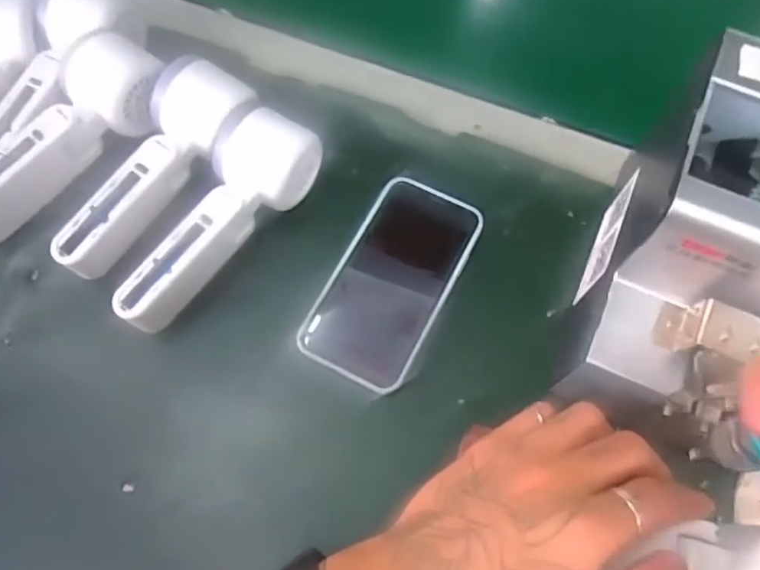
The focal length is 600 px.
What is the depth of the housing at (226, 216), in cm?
39.3
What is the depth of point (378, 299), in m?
0.392
